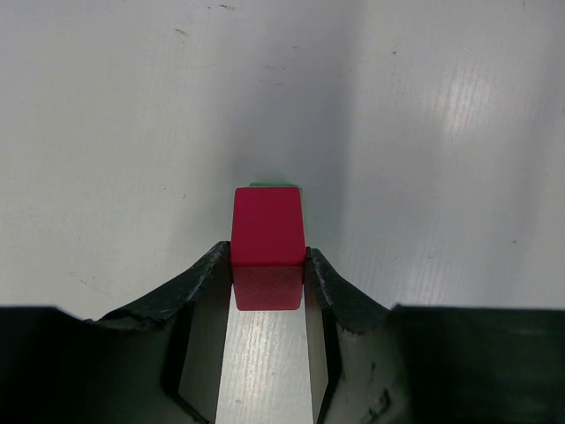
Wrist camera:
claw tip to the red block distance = 1.1 cm.
